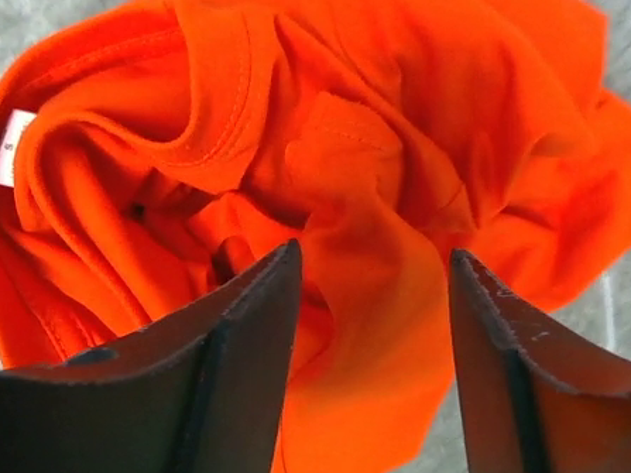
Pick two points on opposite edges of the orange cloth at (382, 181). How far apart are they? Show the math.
Physical size ≈ 23.6 cm
Edges: (0, 352), (600, 85)
Size in pixels = √((600 - 0)² + (352 - 85)²) = 657 px
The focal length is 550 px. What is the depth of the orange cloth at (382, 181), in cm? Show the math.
Distance from the camera = focal length · physical size / size in pixels = 550 · 23.6 / 657 = 19.8 cm
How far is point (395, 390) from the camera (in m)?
0.187
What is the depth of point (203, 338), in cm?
8.4
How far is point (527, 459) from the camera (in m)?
0.062
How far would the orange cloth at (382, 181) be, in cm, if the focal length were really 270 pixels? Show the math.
Distance from the camera = focal length · physical size / size in pixels = 270 · 23.6 / 657 = 9.7 cm
